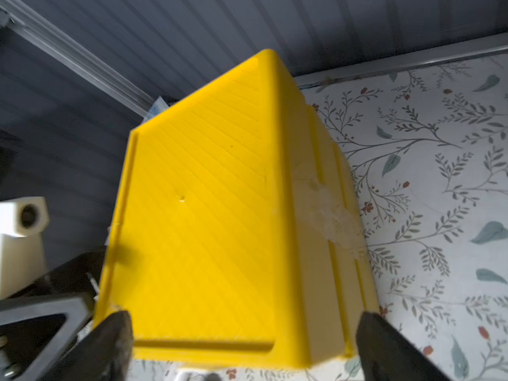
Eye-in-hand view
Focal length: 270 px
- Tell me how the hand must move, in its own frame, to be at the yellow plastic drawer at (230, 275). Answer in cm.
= left: 1.1; down: 3.5; forward: 5.6
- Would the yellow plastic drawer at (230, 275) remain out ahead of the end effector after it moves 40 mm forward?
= Yes
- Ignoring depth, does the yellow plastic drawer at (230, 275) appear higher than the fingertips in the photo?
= Yes
